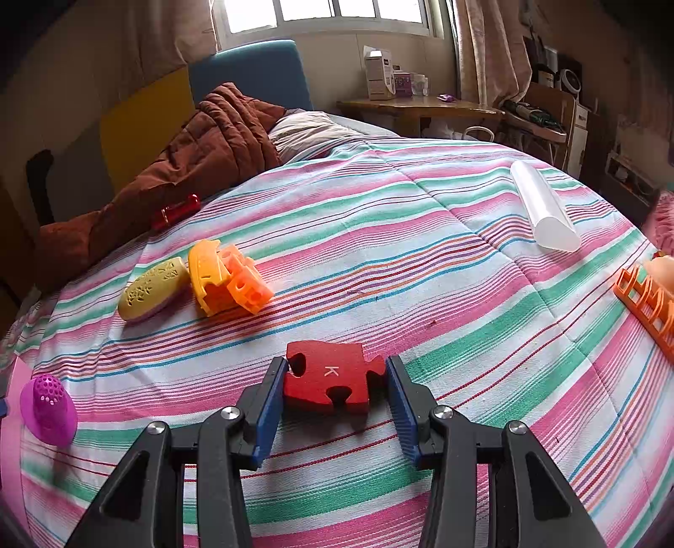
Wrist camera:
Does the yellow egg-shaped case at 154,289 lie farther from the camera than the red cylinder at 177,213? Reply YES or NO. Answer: NO
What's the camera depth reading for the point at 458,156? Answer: 313 millimetres
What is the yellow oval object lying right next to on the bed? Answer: Some orange plastic pieces
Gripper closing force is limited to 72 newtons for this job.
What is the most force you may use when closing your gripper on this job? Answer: The closing force limit is 72 newtons.
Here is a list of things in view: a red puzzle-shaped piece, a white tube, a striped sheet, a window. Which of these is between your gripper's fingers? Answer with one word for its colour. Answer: Red
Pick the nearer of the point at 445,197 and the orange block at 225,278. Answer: The orange block at 225,278
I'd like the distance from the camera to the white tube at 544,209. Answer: 160 millimetres
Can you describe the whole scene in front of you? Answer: You are looking across a bed covered with a striped sheet, with several small colourful objects scattered on it. A brown quilted item is bunched up by the headboard, and a window with curtains is behind the bed. Your two gripper fingers are at either side of a red piece marked with a letter K.
